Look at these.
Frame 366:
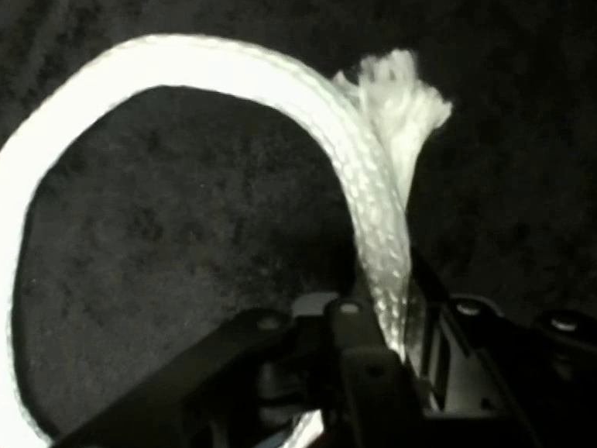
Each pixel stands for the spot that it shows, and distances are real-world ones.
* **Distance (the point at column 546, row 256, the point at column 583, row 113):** 4 cm
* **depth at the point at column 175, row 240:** 18 cm
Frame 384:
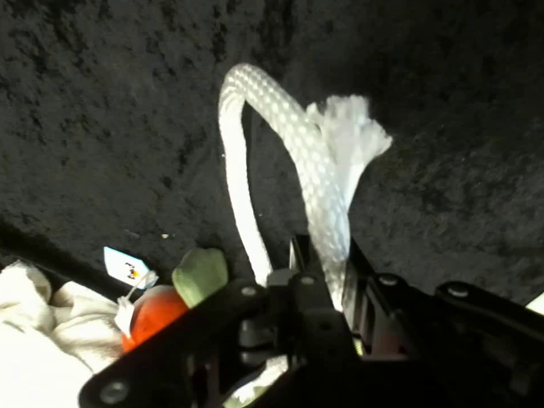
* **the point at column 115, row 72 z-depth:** 27 cm
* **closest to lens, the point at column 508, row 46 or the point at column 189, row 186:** the point at column 508, row 46
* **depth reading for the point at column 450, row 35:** 23 cm
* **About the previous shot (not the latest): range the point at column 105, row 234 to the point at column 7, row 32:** 7 cm
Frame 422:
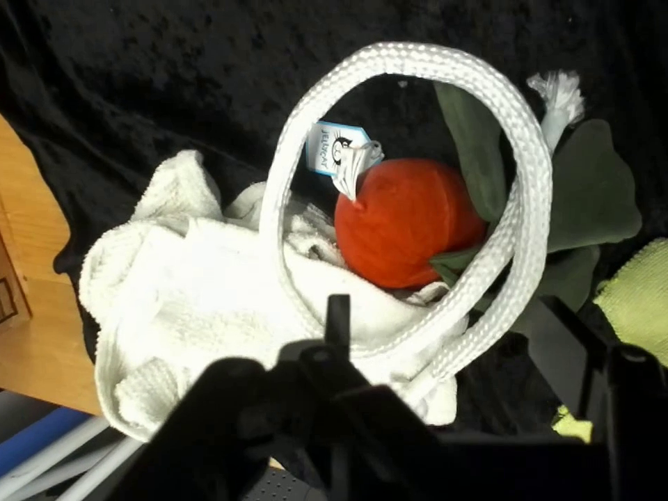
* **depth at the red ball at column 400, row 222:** 25 cm
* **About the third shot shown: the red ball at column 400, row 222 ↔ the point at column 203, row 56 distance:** 18 cm
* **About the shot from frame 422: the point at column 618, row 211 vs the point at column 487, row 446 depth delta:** 17 cm
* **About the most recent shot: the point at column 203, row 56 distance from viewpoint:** 33 cm
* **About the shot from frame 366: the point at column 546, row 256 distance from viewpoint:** 17 cm
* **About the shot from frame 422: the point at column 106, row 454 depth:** 98 cm
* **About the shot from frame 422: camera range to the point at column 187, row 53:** 33 cm
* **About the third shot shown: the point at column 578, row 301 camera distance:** 29 cm
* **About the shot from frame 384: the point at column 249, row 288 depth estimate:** 12 cm
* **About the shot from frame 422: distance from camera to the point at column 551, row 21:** 25 cm
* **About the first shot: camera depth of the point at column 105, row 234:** 18 cm
